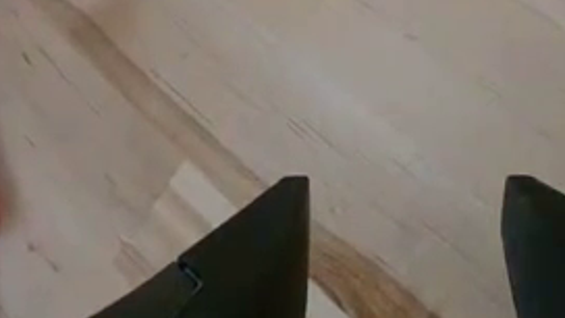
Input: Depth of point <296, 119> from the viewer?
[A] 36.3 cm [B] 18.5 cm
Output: B
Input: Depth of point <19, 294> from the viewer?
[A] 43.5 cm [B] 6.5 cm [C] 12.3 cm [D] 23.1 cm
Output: D
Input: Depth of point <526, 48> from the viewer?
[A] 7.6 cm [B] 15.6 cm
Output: B
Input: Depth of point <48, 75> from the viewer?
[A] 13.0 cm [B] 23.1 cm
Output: B
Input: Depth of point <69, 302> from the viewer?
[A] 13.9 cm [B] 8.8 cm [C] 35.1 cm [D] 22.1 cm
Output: D
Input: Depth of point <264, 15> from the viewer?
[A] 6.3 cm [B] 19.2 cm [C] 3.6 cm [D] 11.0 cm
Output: B
